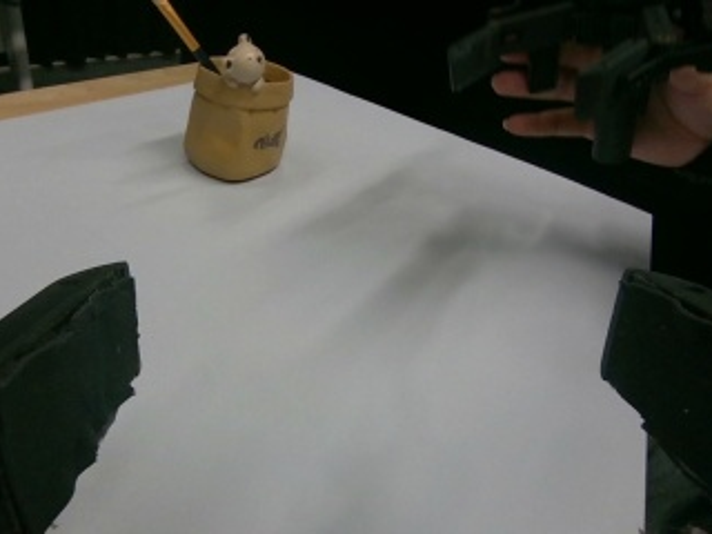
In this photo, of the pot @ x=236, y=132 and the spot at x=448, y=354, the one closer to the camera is the spot at x=448, y=354.
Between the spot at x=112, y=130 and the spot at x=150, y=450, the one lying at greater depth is the spot at x=112, y=130.
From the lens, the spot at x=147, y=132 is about 41.8 centimetres away.
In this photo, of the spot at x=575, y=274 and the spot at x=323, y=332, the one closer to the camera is the spot at x=323, y=332.
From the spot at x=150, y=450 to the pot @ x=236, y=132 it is 24.2 centimetres.
